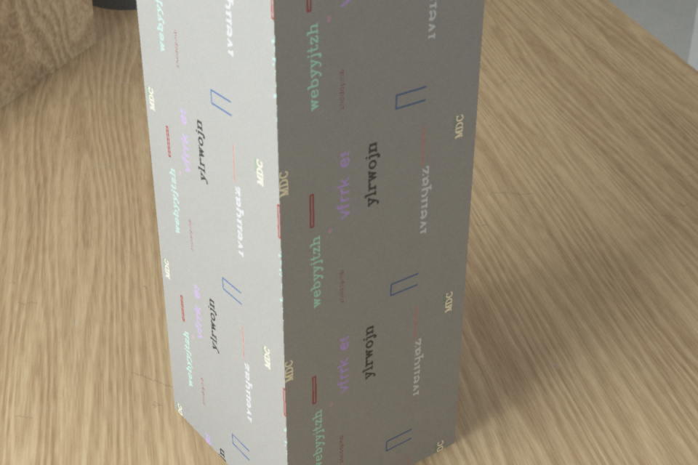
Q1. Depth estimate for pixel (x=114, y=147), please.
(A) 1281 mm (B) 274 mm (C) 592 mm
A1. (C)

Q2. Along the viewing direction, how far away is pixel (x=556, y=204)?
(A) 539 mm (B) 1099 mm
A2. (A)

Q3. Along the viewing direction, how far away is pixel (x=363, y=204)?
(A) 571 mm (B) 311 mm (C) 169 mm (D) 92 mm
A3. (B)

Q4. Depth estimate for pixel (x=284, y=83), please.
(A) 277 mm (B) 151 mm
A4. (A)

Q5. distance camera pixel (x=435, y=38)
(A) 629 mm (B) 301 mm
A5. (B)

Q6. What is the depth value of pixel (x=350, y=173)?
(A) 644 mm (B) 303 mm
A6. (B)

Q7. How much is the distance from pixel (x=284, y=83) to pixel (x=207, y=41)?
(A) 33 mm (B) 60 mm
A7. (A)

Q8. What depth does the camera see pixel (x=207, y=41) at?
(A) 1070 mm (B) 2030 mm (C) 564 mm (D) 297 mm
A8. (D)

